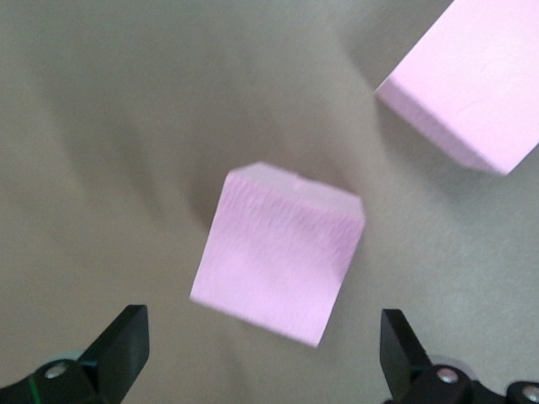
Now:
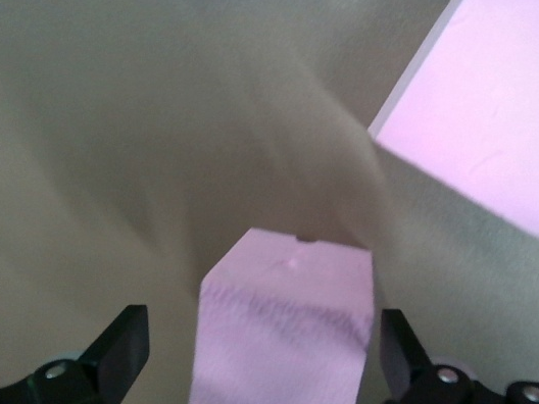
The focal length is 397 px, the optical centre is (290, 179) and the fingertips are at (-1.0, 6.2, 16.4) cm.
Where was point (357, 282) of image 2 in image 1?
[350, 206]
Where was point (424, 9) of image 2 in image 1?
out of view
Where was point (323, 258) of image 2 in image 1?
[322, 189]
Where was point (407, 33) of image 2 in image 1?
[420, 17]
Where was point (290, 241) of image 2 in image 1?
[294, 175]
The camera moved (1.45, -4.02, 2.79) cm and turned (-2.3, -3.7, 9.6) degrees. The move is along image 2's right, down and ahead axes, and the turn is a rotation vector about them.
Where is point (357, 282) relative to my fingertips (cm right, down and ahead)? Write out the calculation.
In image 1: (350, 206)
Lens distortion: small
With the camera's turn undone = (350, 206) rotated by (2.3, 3.7, -9.6) degrees = (379, 178)
Parallax in y = 178 - 282 = -104 px
Pixels from centre = 178 - 179 = -1 px
Depth = (focal length × move down - pixels from centre × move ahead) / parallax = (397 × (-4.02) - (-1) × 2.79) / (-104) = (-1595.94 - (-2.79)) / (-104) = -1593.15 / (-104) = 15.3 cm
Right of the camera = (x - centre x) × depth / focal length = (357 - 290) × 15.3 / 397 = 2.6 cm
Down from the camera = (y - centre y) × depth / focal length = (282 - 179) × 15.3 / 397 = 4.0 cm
Offset = (right, down, depth) - fingertips = (2.6, 4.0, 15.3) - (-1.0, 6.2, 16.4) = (3.6, -2.2, -1.1) cm
Between the fingers? no
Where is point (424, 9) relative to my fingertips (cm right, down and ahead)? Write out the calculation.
In image 1: out of view, so can't triangulate
Depth by eye ≈ 16.4 cm
Right of the camera = (x - centre x) × depth / focal length = (424 - 290) × 16.4 / 397 = 5.5 cm
Down from the camera = (y - centre y) × depth / focal length = (9 - 179) × 16.4 / 397 = -7.0 cm
Offset = (right, down, depth) - fingertips = (5.5, -7.0, 16.4) - (-1.0, 6.2, 16.4) = (6.5, -13.2, 0.0) cm
Between the fingers? no
